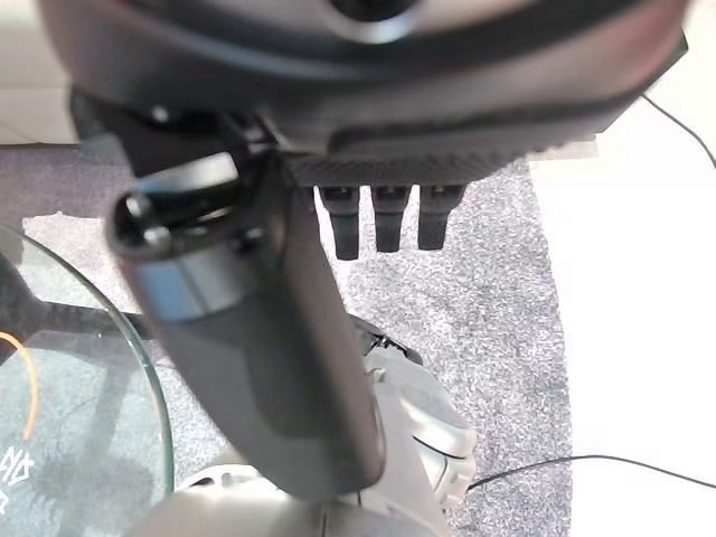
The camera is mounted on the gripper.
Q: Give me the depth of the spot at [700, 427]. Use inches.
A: 20.6 in.
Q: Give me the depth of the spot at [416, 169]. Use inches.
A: 2.8 in.
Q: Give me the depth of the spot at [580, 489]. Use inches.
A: 20.4 in.
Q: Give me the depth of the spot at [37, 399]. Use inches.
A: 10.6 in.
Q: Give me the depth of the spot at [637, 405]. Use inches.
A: 21.2 in.
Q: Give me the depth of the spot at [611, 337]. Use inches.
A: 22.2 in.
